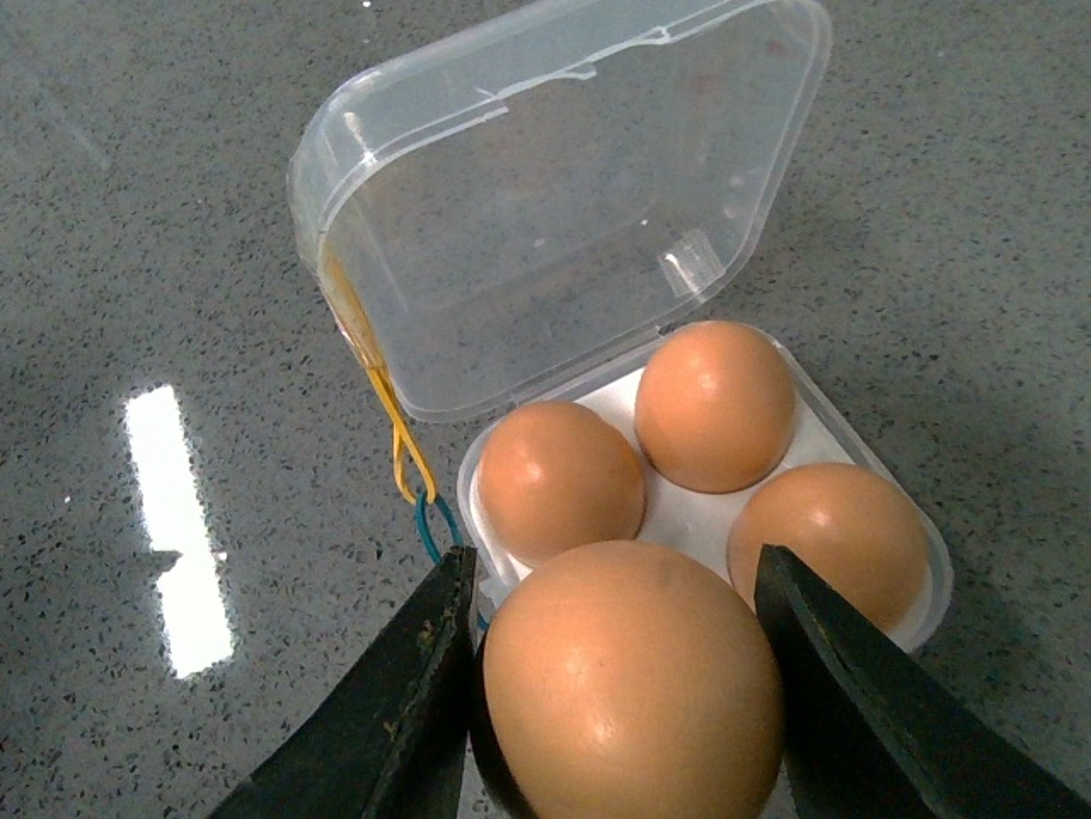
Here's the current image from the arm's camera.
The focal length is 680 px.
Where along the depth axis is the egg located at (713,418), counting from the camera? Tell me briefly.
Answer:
I'd say 0.166 m.
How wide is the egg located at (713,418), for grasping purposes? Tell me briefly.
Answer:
I'd estimate 0.041 m.
